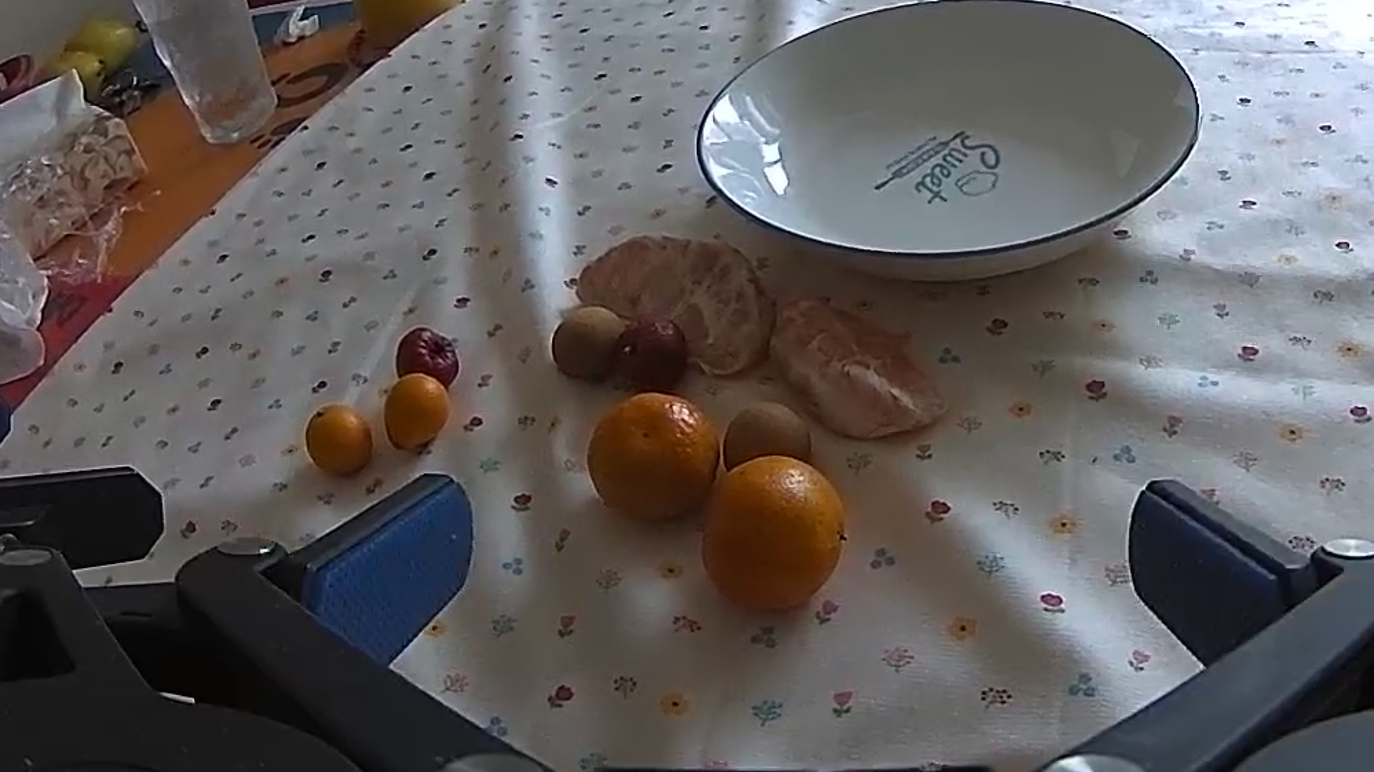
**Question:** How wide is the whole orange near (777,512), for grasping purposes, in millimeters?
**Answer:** 37 mm

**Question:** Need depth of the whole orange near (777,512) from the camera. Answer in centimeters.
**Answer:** 27 cm

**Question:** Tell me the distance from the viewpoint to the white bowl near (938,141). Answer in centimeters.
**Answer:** 46 cm

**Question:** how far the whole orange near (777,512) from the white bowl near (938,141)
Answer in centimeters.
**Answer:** 23 cm

